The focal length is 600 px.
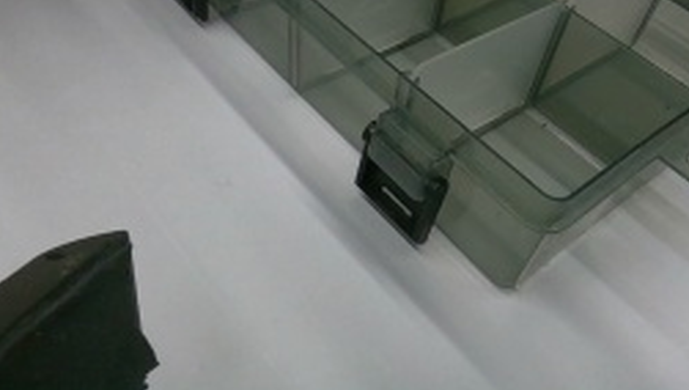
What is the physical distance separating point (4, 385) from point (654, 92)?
16.5cm

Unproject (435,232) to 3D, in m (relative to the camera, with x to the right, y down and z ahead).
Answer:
(0.026, 0.011, 0.168)

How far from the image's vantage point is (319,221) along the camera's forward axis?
0.553ft

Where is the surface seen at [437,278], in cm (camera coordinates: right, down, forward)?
(2.5, 2.3, 15.9)

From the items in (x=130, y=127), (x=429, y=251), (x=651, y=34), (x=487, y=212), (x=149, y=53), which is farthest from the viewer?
(x=651, y=34)

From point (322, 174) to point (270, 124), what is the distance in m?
0.026

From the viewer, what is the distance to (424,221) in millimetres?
154

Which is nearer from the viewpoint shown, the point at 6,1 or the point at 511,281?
the point at 511,281

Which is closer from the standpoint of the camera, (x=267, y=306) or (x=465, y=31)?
(x=267, y=306)

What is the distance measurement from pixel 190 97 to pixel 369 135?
0.232ft

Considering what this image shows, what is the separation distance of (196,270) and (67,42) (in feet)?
0.341

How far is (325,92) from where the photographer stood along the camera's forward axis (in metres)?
0.182

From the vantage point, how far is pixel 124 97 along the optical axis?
193 millimetres

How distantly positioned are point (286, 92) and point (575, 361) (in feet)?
0.398

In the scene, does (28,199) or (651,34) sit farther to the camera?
(651,34)

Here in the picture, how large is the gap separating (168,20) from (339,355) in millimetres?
141

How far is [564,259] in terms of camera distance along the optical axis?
16.7cm

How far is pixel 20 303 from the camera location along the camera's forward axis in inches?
2.63

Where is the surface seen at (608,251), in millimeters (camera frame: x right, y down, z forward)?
(77, 16, 169)

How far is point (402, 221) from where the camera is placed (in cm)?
16.1

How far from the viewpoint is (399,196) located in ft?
0.510

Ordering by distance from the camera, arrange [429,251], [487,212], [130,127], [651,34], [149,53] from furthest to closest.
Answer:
[651,34], [149,53], [130,127], [429,251], [487,212]

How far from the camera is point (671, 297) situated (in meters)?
0.161
